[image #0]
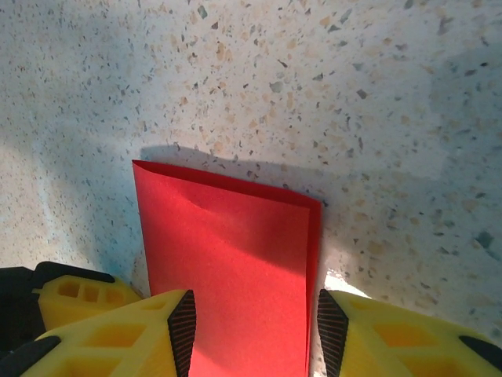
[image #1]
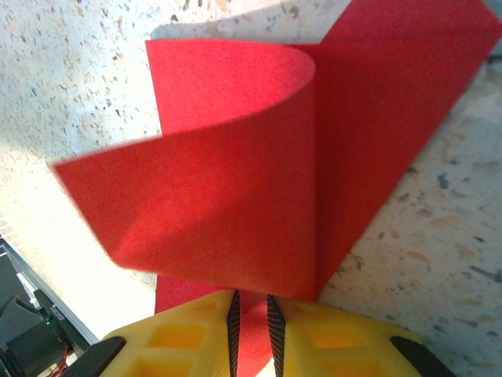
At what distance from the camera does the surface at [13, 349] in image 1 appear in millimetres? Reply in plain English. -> It's roughly 409 millimeters from the lens.
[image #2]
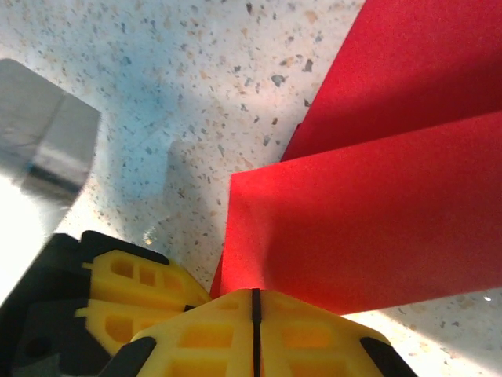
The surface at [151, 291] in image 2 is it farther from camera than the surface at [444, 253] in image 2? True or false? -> true
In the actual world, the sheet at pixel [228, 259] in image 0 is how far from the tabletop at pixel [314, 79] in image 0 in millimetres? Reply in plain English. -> Roughly 74 millimeters.
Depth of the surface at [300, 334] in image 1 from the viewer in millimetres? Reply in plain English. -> Somewhere near 64 millimeters.
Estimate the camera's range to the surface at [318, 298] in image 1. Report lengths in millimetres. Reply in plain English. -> Depth: 80 millimeters.
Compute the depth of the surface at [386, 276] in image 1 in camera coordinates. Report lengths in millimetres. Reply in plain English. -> It's 63 millimeters away.
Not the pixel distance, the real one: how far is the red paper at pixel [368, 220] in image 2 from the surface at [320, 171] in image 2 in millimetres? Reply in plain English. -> It comes to 18 millimeters.
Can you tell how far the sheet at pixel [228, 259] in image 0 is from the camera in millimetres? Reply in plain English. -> The sheet at pixel [228, 259] in image 0 sits about 123 millimeters away.
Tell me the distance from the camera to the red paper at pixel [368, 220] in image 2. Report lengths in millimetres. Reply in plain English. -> I'd say 80 millimeters.
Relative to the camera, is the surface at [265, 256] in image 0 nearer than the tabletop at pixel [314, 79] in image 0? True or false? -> false
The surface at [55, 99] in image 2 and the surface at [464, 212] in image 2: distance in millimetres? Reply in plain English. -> About 95 millimeters.
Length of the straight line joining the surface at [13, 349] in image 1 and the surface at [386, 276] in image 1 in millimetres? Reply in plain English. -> It comes to 528 millimeters.
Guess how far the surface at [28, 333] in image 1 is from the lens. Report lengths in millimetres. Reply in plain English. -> That's 431 millimeters.
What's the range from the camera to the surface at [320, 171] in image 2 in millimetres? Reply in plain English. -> Depth: 82 millimeters.
